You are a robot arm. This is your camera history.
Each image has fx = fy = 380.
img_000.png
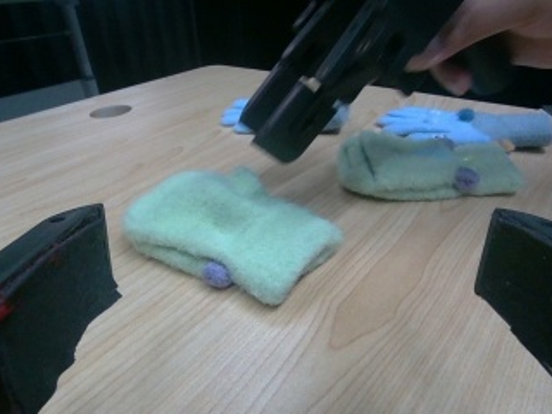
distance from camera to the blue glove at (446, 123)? 33.4 cm
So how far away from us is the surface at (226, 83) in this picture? 53.6 cm
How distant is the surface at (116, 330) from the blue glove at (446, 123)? 30.7 cm
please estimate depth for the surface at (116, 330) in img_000 16.5 cm
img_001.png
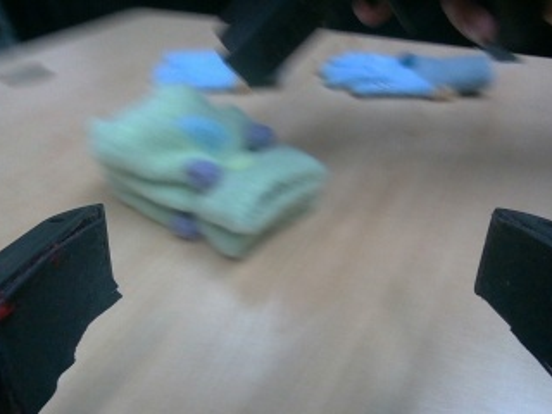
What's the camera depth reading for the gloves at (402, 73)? 30.5 cm
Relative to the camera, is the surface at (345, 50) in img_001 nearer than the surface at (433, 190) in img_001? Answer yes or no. no
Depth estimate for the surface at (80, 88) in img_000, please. 160.1 cm
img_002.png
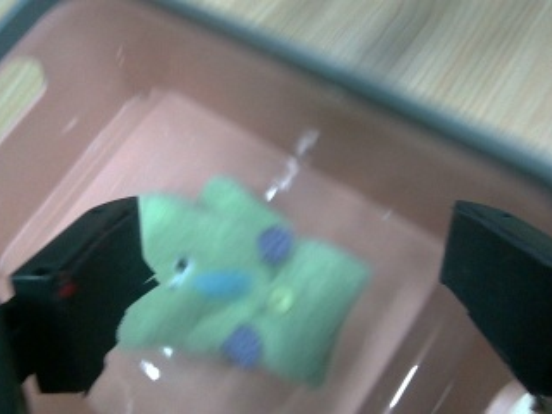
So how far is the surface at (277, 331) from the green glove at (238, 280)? 2.7 cm
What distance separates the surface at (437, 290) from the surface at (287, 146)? 10.6 cm
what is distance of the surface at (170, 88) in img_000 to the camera 52.8 cm
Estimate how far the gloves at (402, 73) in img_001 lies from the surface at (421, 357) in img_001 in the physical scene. 23.7 cm
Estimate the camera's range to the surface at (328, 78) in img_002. 13.9 cm
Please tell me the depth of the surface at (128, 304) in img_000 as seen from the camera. 17.8 cm
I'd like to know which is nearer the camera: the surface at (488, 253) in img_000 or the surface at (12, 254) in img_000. the surface at (12, 254) in img_000
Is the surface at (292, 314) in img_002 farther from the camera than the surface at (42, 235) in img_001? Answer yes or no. yes
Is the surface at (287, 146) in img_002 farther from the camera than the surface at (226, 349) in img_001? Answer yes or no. yes
